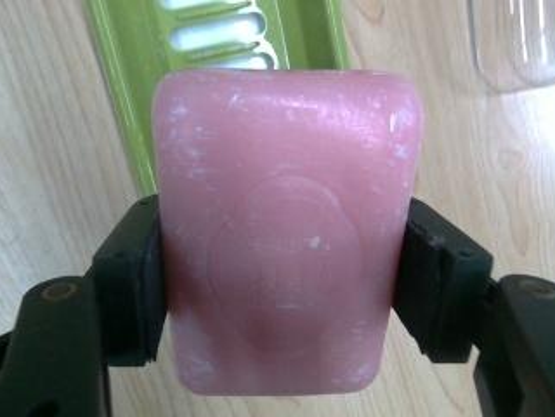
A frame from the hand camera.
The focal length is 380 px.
1. Estimate the true distance between the pink soap bar @ <287, 230> and the spot at pixel <533, 157>.
20.2 centimetres
2. Estimate the true distance between the spot at pixel <398, 334> and the spot at pixel <172, 193>.
17.8 centimetres
3. Estimate the true distance between the spot at pixel <424, 195> and the spot at pixel <269, 244>.
15.8 centimetres
4. Estimate the true distance between the spot at pixel <467, 146> and the spot at pixel <224, 21>.
13.8 centimetres
